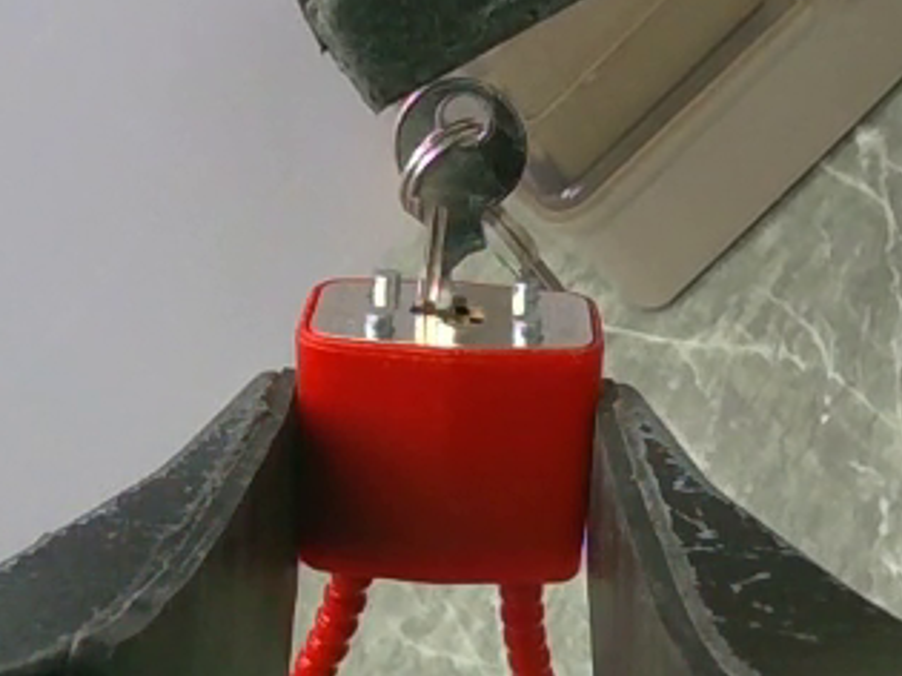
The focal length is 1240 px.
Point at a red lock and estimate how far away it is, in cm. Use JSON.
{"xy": [439, 396], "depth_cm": 13.2}
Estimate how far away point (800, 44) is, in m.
0.628
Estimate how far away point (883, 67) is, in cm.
67.3
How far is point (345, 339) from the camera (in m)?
0.131
